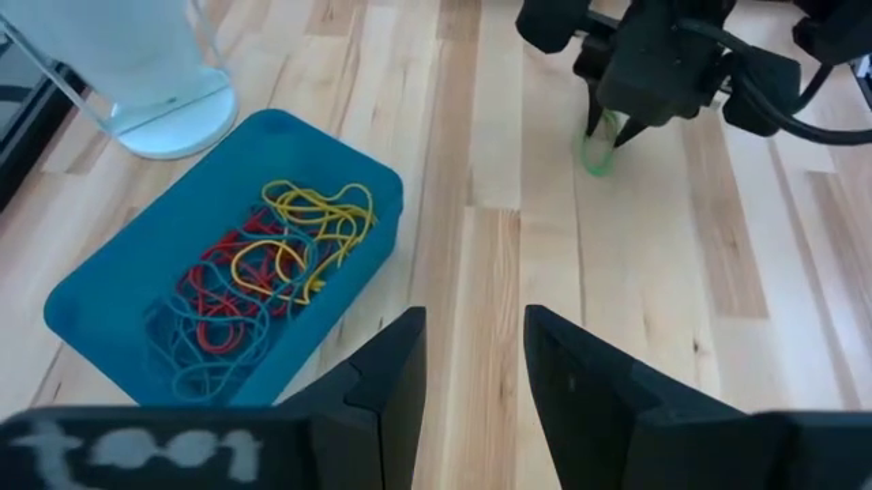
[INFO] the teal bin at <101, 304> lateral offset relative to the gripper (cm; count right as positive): -21
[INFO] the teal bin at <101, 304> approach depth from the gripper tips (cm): 14
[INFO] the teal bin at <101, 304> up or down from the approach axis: down
